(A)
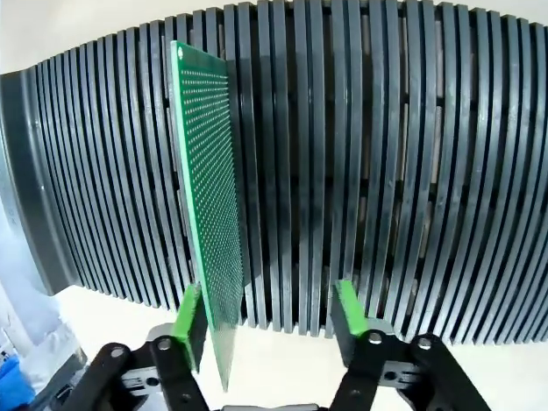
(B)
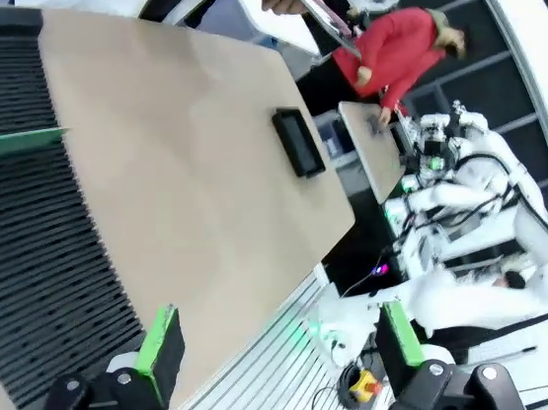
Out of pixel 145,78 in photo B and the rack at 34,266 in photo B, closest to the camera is the rack at 34,266 in photo B.
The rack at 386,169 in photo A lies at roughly 13.5 cm from the camera.
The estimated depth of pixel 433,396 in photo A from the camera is 7.7 cm.
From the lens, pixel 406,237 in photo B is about 206.3 cm away.
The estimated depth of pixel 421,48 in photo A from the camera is 11.4 cm.
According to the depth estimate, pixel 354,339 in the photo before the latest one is 10.3 cm from the camera.
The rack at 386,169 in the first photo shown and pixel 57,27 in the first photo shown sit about 24.2 cm from each other.
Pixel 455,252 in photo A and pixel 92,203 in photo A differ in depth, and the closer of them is pixel 455,252 in photo A.
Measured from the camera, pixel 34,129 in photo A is 17.7 cm away.
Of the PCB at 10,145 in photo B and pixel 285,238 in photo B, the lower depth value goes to the PCB at 10,145 in photo B.
